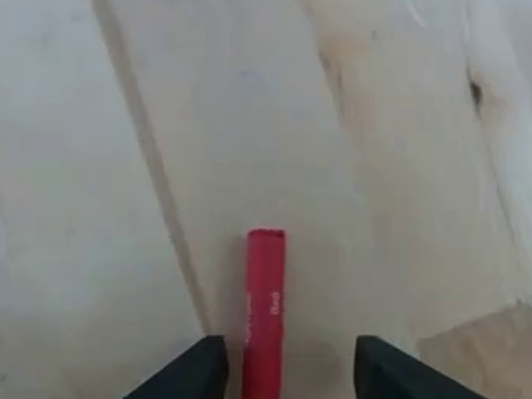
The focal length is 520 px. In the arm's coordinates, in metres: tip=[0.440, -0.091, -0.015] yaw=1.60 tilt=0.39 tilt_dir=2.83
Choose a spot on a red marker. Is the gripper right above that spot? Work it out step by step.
Red marker: pixel (261, 354)
Where the gripper would land: (291, 363)
Gap right in the image ≈ -0.009 m
Gap up in the image ≈ 0.004 m
Image right, in the arm's axes = (cos(yaw), sin(yaw)) = (cos(1.60), sin(1.60)) = (-0.029, 1.000)
Image up, in the arm's axes = (-sin(yaw), cos(yaw)) = (-1.000, -0.029)
Move = gap right × image right + gap up × image up = -0.009 × (-0.029, 1.000) + 0.004 × (-1.000, -0.029) = (-0.004, -0.009) m
Goal = tip + move = (0.440, -0.091) + (-0.004, -0.009) = (0.436, -0.100) m
Length of the move = √((-0.004)² + (-0.009)²) = 0.010 m
Lined up (within 0.02 m)? 0.010 < 0.02, so yes
